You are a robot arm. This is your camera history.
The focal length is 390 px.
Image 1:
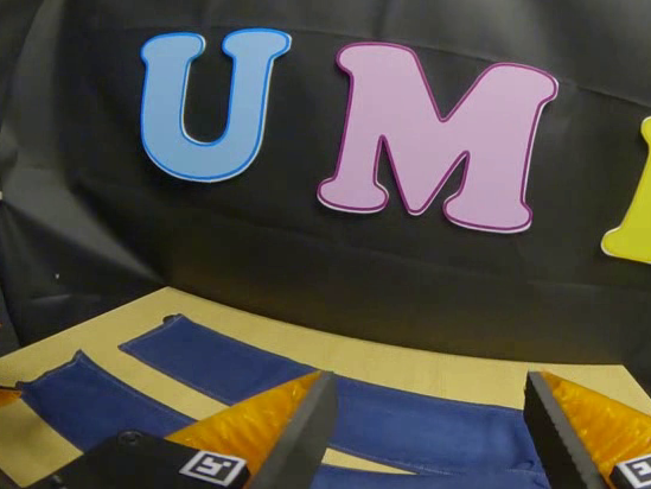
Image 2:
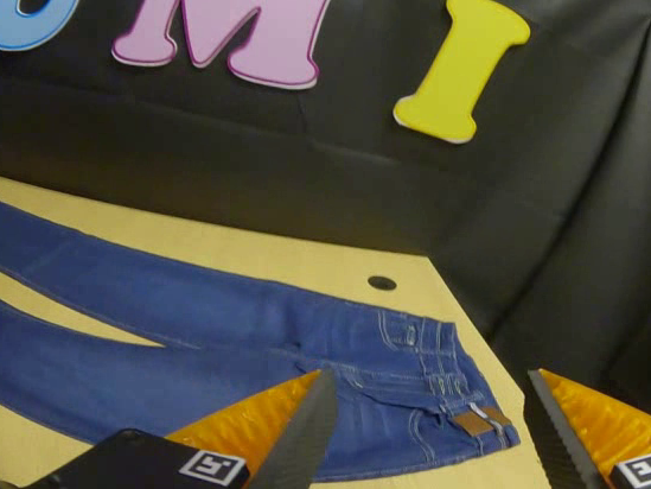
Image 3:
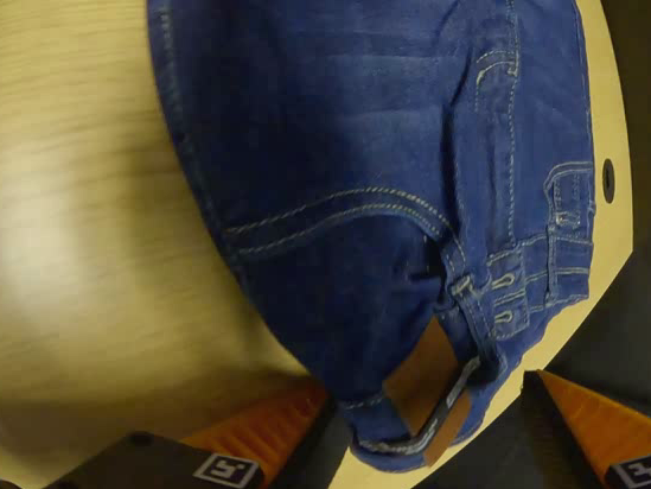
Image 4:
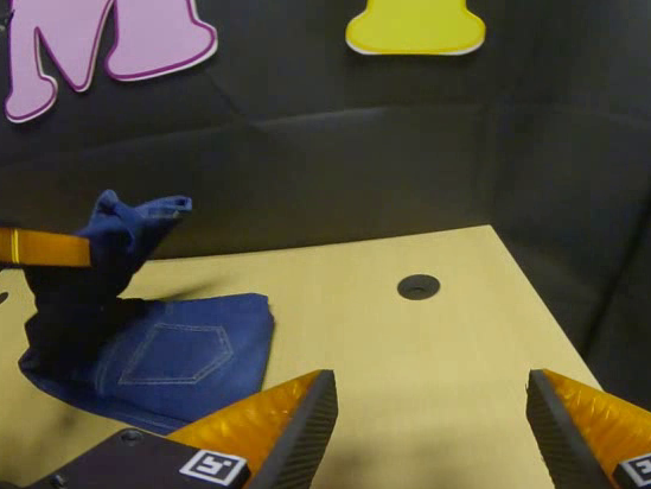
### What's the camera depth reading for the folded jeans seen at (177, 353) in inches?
About 15.3 inches

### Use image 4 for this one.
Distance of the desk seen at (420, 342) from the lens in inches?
About 15.4 inches

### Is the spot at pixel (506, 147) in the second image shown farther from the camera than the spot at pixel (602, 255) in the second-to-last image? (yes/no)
Yes

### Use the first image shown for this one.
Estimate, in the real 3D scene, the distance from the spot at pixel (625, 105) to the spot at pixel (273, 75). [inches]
About 22.8 inches

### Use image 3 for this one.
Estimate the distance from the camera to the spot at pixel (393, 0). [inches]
About 4.4 inches

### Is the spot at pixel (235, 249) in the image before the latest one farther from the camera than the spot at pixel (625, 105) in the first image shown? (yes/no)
No

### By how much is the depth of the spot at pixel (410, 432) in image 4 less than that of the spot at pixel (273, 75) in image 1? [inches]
10.7 inches

